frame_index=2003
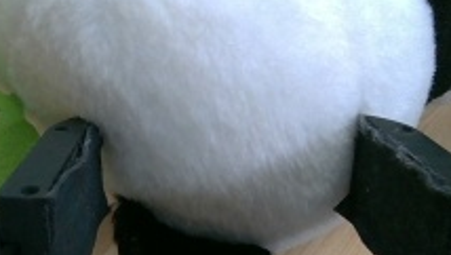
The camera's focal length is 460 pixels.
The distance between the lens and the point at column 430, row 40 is 126 millimeters.
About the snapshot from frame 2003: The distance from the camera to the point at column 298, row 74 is 108 millimeters.
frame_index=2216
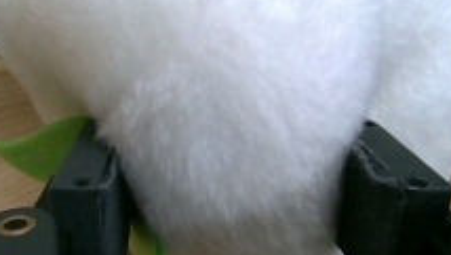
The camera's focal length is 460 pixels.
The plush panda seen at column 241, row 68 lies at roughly 78 millimeters from the camera.
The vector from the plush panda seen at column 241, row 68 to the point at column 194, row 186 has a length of 22 millimeters.
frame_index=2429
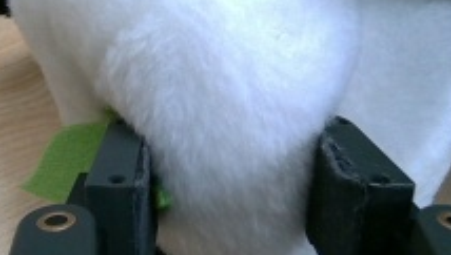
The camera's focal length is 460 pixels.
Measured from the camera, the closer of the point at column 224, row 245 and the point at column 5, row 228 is the point at column 224, row 245.
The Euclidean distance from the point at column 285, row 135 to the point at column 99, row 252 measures 41 millimeters.
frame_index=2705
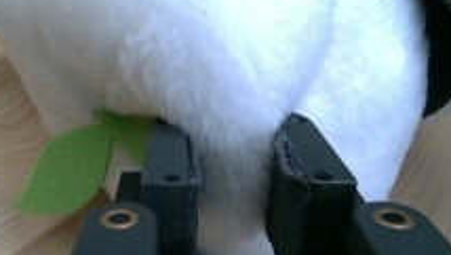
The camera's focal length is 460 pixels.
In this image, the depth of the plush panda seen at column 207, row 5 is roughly 84 millimeters.
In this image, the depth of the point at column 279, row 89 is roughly 87 millimeters.
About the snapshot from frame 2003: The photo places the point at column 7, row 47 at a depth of 112 millimeters.
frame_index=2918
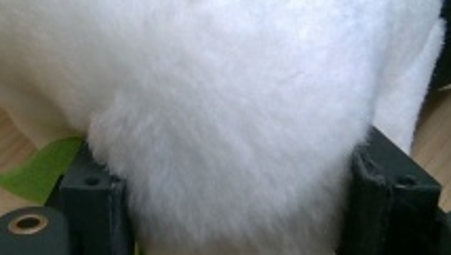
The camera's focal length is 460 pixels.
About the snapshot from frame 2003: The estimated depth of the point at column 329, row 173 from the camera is 99 millimeters.
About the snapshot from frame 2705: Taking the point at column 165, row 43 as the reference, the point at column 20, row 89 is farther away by 80 millimeters.
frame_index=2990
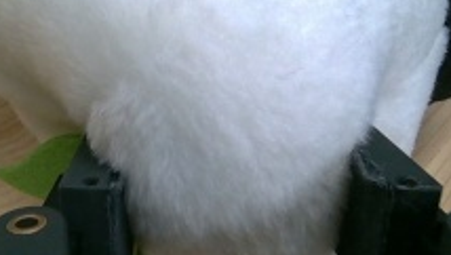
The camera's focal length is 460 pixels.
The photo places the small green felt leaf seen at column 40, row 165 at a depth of 105 millimeters.
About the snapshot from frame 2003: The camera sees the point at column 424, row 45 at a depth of 124 millimeters.
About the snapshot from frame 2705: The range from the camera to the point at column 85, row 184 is 101 millimeters.
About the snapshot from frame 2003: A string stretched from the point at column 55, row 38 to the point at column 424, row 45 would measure 93 millimeters.
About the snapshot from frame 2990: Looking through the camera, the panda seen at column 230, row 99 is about 73 millimeters away.
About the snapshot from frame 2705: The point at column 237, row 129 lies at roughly 86 millimeters from the camera.
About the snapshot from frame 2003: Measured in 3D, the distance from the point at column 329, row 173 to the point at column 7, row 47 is 84 millimeters.
